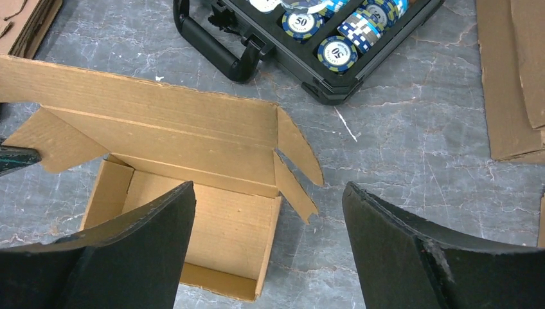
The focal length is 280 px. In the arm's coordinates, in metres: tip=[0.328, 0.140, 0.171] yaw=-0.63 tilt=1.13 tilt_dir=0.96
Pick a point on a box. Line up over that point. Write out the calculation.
Box: at (178, 134)
Where the gripper would land: (276, 203)
Gap right in the image: about -0.066 m
Gap up in the image: about 0.042 m
Image right, in the arm's axes = (cos(yaw), sin(yaw)) = (cos(-0.63), sin(-0.63)) = (0.808, -0.589)
Image up, in the arm's axes = (-sin(yaw), cos(yaw)) = (0.589, 0.808)
Move = gap right * image right + gap up * image up = -0.066 * (0.808, -0.589) + 0.042 * (0.589, 0.808) = (-0.029, 0.073) m
New position = tip + move = (0.328, 0.140) + (-0.029, 0.073) = (0.299, 0.213) m
Distance to move = sqrt((-0.029)^2 + 0.073^2) = 0.079 m
Lined up before the move (within 0.02 m)? 0.079 >= 0.02, so no
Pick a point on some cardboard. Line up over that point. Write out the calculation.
Cardboard: at (517, 146)
Where the gripper would land: (276, 203)
Gap right in the image: about 0.237 m
Gap up in the image: about 0.054 m
Image right, in the arm's axes = (cos(yaw), sin(yaw)) = (cos(-0.63), sin(-0.63)) = (0.808, -0.589)
Image up, in the arm's axes = (-sin(yaw), cos(yaw)) = (0.589, 0.808)
Move = gap right * image right + gap up * image up = 0.237 * (0.808, -0.589) + 0.054 * (0.589, 0.808) = (0.223, -0.096) m
New position = tip + move = (0.328, 0.140) + (0.223, -0.096) = (0.551, 0.044) m
Distance to move = sqrt(0.223^2 + (-0.096)^2) = 0.243 m
Lined up before the move (within 0.02 m)? 0.243 >= 0.02, so no
